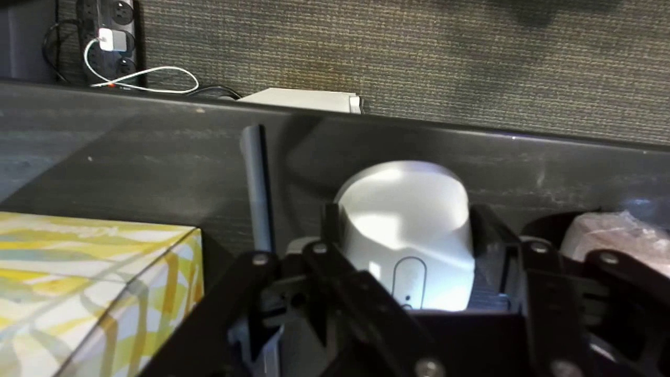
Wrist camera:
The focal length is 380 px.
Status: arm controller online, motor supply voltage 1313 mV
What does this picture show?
It shows a black gripper at a glossy white mouse-like object on a dark surface, with a patterned tissue-style box to the left and carpet beyond.
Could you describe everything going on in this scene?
A black gripper is around a glossy white rounded object that looks like a computer mouse, over a dark surface. A box with a yellow, grey and white pattern sits on the left, a thin grey stick stands near the middle, and something pale and crinkled is on the right. Beyond the dark edge there is a textured carpet with a power strip and a white cable.
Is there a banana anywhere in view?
No, there isn't.
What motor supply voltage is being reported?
1313 mV
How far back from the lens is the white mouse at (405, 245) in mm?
150 millimeters
